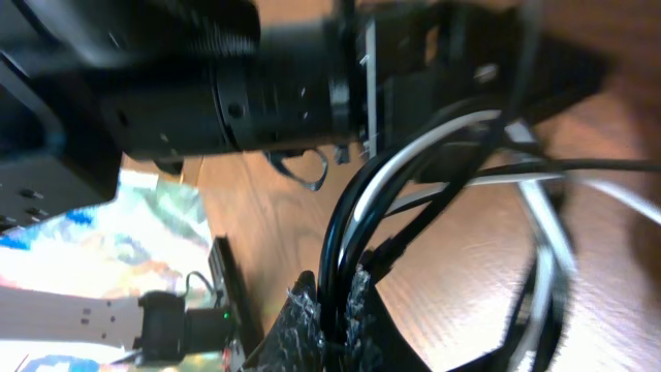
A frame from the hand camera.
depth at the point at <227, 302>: 51.3cm.
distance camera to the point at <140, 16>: 10.0cm.
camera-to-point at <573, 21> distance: 19.5cm.
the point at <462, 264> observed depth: 22.9cm.
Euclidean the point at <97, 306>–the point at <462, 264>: 40.7cm.
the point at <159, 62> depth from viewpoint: 12.7cm.
